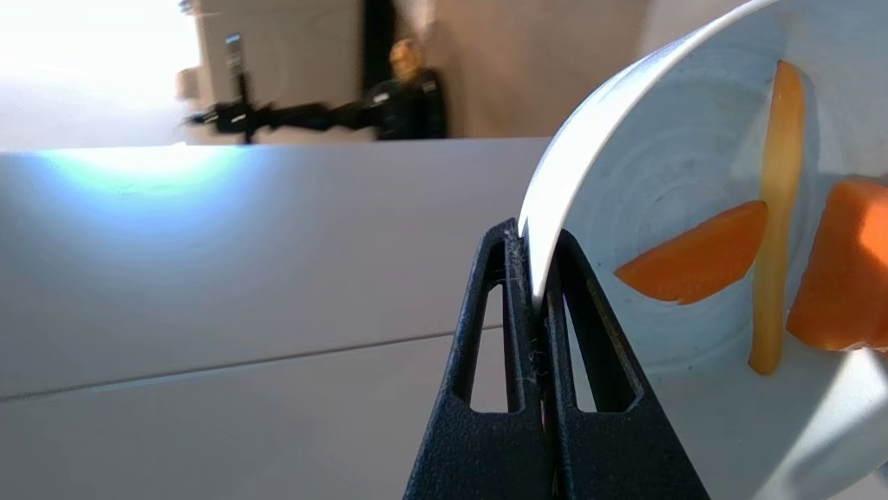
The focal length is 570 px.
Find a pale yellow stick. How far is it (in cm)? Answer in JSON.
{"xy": [784, 144], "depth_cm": 16.7}
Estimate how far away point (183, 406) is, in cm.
40.3
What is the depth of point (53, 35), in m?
2.220
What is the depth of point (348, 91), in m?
2.086
